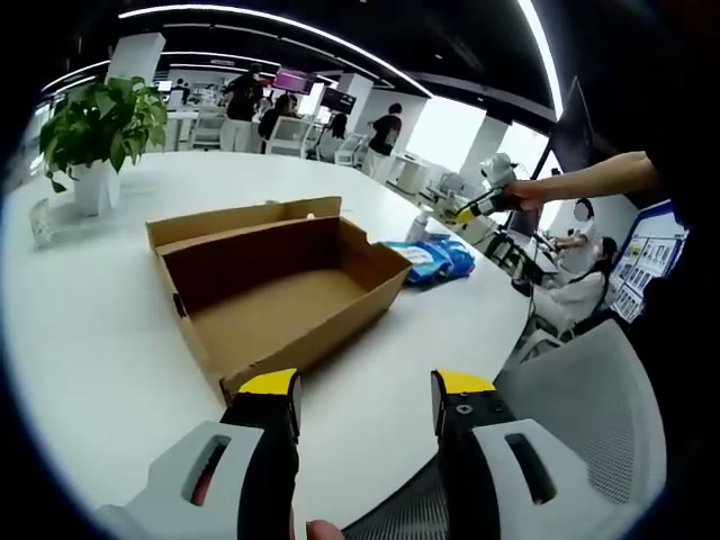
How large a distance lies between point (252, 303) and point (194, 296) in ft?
0.266

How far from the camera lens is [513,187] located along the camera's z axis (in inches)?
17.02

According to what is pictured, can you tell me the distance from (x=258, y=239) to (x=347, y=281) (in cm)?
17.2

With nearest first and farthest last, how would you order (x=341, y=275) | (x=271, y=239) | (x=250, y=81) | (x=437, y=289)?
1. (x=271, y=239)
2. (x=341, y=275)
3. (x=437, y=289)
4. (x=250, y=81)

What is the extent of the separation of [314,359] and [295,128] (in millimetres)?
2776

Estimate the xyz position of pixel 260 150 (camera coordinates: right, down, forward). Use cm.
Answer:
(-133.2, -144.3, 243.8)

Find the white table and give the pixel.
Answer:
(78, 325)

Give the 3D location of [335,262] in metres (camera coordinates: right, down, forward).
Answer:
(-0.059, -0.009, 0.419)

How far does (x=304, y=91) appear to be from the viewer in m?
2.643

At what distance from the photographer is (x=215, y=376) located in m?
0.118

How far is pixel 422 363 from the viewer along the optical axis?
310 millimetres

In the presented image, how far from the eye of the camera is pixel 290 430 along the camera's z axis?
6.8 cm

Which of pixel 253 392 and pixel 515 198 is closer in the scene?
pixel 253 392

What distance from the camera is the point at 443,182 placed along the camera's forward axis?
14.624 feet

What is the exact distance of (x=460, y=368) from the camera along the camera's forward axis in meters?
0.323

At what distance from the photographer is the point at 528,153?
3.583m

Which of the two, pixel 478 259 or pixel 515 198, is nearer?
pixel 515 198

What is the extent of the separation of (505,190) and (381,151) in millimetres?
3422
